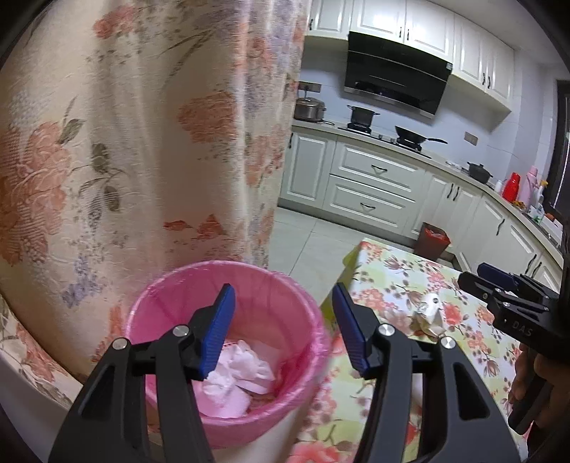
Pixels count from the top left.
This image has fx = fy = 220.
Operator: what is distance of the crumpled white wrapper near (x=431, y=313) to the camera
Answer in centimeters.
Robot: Roughly 31.0 centimeters.
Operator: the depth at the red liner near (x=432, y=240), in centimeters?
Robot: That's 138.8 centimeters.
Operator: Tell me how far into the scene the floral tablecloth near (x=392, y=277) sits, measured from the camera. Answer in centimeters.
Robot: Around 44.8 centimeters.
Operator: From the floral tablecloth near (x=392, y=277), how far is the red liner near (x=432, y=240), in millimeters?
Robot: I'd say 1290 millimeters.
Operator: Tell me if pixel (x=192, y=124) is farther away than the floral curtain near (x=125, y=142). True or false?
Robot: true
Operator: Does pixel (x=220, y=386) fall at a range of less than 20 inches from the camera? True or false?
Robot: true
